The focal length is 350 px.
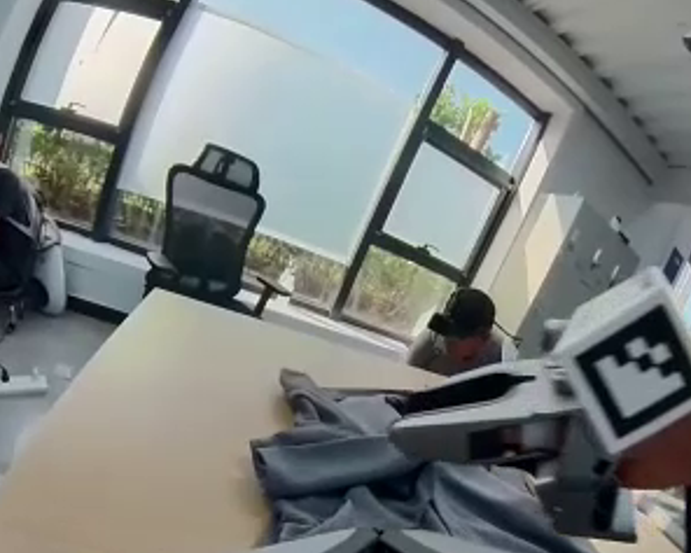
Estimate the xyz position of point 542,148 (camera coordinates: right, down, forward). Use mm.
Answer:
(1448, -1025, 2448)

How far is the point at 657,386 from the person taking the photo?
122 mm

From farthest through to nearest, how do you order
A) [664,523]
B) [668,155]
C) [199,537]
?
[668,155] > [664,523] > [199,537]

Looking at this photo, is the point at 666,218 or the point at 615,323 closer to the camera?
the point at 615,323

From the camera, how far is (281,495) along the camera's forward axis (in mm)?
254

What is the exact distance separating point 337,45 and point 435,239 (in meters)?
1.477

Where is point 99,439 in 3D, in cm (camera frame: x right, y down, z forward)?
(-22.1, 13.2, 25.5)

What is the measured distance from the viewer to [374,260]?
8.280 feet

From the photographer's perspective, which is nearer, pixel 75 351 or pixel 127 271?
pixel 75 351

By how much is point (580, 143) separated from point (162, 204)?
115.14 inches

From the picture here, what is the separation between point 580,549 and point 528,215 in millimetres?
2420

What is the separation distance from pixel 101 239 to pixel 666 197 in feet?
14.200

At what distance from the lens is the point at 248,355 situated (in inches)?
21.43

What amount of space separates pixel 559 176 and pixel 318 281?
1.911 metres

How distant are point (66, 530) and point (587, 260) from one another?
257.8 cm

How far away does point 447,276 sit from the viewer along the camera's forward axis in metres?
2.660

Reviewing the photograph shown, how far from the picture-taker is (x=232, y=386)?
0.434 meters

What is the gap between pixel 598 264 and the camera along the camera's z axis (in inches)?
81.25

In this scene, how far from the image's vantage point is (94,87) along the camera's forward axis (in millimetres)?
1895

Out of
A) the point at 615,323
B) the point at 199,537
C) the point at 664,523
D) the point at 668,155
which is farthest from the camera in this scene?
the point at 668,155

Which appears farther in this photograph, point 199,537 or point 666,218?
point 666,218

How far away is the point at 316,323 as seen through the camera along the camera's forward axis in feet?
7.330

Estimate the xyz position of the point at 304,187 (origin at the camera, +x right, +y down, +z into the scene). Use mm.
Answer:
(-267, -584, 2345)
